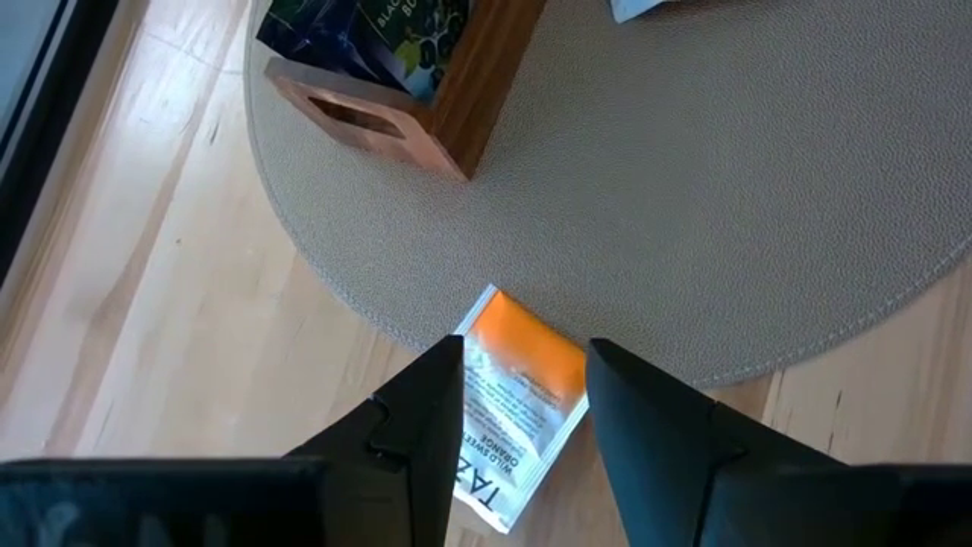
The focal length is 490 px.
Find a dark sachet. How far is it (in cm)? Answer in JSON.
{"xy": [380, 40], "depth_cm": 18.3}
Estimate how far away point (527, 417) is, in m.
0.203
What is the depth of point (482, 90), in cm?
21.4
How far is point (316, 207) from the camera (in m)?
0.252
